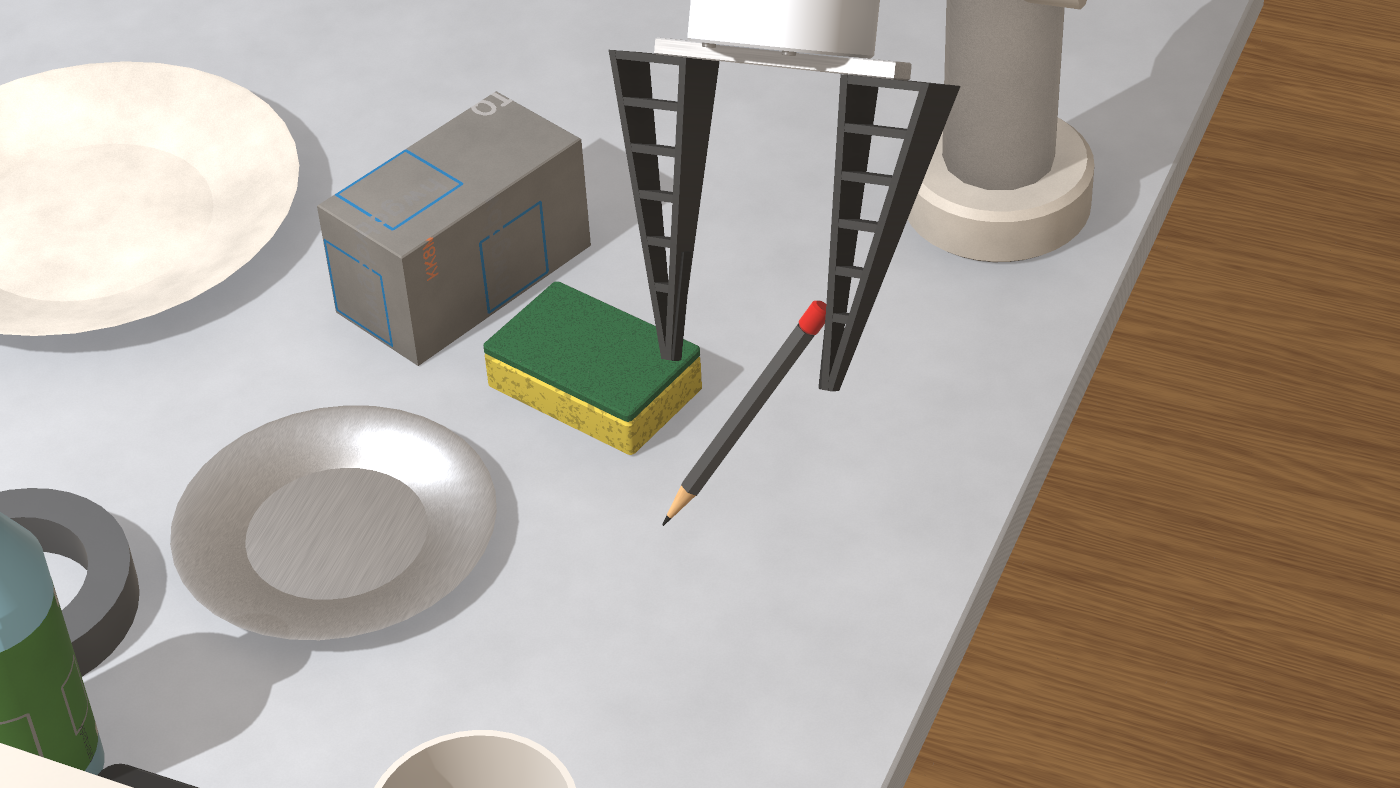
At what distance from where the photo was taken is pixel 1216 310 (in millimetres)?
2679

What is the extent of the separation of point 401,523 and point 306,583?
2.23 inches

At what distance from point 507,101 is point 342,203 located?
0.115m

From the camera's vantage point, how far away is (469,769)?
109.9 centimetres

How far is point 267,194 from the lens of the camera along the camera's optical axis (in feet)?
4.777

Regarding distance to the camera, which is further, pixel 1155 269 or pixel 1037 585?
pixel 1155 269

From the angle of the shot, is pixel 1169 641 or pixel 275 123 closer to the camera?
pixel 275 123

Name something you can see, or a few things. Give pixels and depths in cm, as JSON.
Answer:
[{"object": "plate", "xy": [333, 522], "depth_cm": 129.0}, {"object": "box", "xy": [456, 226], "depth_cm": 134.5}]

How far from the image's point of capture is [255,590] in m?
1.253

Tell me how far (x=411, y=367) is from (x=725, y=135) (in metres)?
0.248

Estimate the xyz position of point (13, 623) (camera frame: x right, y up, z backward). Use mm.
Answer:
(-281, -94, -1090)

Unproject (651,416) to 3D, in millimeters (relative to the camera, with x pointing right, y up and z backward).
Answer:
(-24, -11, -1318)

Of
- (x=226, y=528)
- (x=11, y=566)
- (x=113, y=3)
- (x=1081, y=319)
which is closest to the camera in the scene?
(x=11, y=566)

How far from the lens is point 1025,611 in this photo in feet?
7.856

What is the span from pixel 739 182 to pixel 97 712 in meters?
0.475

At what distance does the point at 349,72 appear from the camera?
1.565 m

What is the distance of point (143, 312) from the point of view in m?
1.379

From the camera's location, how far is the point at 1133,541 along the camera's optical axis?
245.2 centimetres
